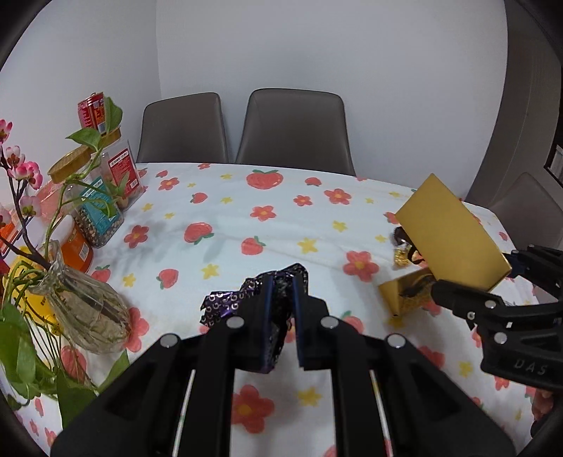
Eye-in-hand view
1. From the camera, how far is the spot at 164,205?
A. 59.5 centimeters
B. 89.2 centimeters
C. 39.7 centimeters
C.
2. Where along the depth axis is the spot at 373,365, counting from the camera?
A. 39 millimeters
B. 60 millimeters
B.
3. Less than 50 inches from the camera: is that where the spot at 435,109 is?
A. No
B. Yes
B.
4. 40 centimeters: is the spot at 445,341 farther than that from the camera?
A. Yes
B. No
B.
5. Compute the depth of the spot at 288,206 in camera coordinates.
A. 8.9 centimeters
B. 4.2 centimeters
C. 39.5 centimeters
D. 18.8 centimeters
C.
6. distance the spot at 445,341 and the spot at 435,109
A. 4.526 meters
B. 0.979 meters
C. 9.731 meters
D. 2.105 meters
B.
